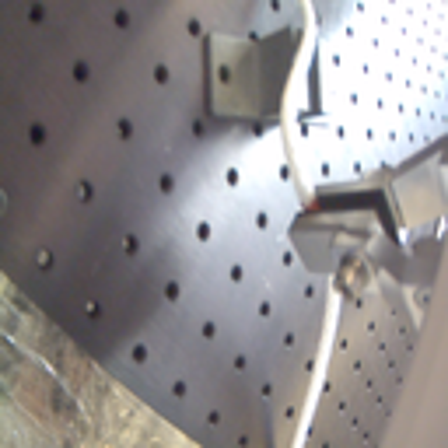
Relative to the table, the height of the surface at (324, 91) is 27 mm.
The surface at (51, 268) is 0 mm above the table.
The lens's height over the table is 140 mm.
